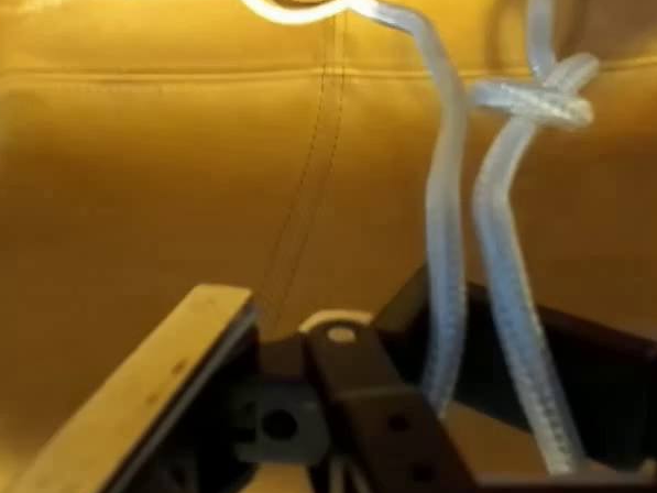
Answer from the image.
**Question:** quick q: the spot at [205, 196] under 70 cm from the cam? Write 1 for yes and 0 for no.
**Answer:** 1

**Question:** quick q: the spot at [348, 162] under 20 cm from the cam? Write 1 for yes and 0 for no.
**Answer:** 0

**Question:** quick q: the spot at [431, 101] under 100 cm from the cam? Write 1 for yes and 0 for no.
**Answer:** 1

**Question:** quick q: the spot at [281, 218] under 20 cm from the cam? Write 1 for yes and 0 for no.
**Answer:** 0

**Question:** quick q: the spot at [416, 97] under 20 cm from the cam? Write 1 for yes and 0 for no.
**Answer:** 0

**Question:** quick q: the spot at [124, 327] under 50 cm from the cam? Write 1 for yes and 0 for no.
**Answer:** 1

